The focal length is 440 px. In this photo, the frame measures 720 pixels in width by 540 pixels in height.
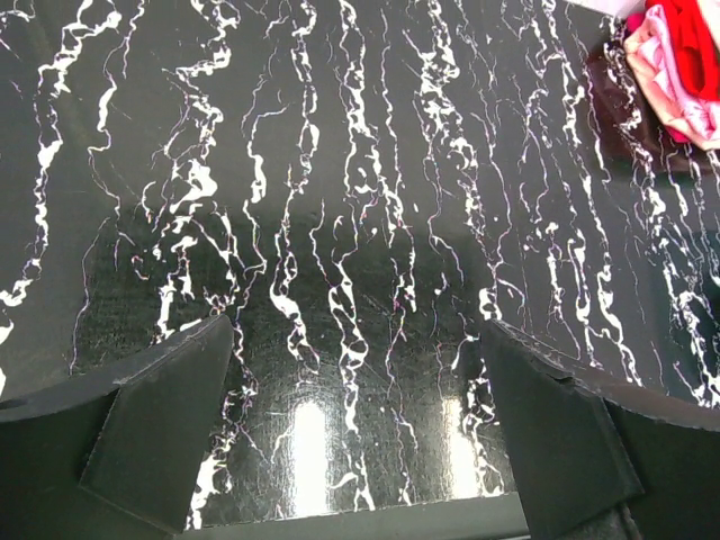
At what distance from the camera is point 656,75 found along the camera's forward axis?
66.2 centimetres

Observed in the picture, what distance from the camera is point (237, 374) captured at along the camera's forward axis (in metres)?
0.366

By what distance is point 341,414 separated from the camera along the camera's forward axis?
38.3 cm

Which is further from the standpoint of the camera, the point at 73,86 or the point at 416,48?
the point at 416,48

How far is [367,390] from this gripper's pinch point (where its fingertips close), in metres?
0.263

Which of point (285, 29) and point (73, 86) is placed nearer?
point (73, 86)

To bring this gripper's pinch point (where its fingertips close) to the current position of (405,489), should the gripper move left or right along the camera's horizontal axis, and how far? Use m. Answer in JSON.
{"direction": "right", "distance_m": 0.040}

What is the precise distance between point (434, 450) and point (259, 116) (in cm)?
37.0

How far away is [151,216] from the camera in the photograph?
0.383m

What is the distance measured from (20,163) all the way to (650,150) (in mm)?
778

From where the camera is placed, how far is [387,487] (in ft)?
1.235

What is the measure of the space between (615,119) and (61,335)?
2.415 ft

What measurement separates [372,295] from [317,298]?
55 mm

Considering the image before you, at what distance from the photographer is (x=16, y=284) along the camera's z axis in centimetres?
33.4

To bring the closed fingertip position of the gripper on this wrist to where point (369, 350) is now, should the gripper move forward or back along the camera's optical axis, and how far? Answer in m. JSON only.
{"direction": "forward", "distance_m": 0.261}

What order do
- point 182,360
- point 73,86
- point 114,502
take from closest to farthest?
point 114,502, point 182,360, point 73,86

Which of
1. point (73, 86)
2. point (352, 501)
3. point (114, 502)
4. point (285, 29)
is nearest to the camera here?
point (114, 502)

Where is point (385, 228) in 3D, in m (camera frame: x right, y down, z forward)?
(0.025, -0.047, 0.457)

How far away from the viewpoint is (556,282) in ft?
1.668

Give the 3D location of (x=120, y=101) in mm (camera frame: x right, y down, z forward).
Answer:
(-225, -161, 406)

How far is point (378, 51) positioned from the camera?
53.2cm

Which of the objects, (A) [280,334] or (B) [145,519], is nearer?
(B) [145,519]

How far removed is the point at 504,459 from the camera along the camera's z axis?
42.0cm

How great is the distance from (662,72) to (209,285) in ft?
2.356

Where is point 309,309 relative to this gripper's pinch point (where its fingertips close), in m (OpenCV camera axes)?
(-0.046, 0.013, 0.254)

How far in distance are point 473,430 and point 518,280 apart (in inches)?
6.87

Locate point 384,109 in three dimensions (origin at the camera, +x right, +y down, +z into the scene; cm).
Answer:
(2.6, -19.0, 50.6)
